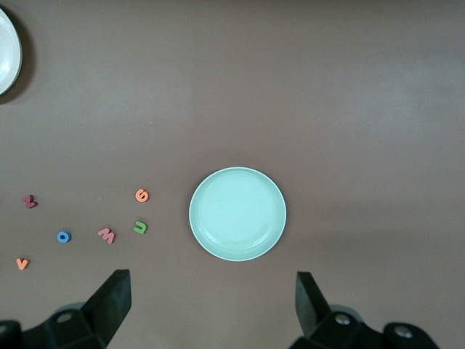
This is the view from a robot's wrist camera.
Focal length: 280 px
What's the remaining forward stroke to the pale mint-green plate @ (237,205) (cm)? 42.5
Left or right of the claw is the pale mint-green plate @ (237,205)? right
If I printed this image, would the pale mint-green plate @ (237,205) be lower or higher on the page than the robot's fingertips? higher
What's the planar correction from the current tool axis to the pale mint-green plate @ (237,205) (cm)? 2.3 right and 5.2 down
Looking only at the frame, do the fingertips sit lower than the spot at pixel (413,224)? yes
